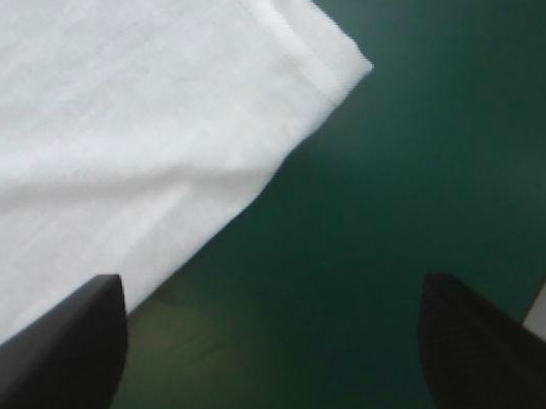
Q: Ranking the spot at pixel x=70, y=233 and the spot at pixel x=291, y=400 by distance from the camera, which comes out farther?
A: The spot at pixel x=291, y=400
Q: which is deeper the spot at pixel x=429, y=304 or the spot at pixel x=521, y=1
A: The spot at pixel x=521, y=1
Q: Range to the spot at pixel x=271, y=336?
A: Around 8.3 inches
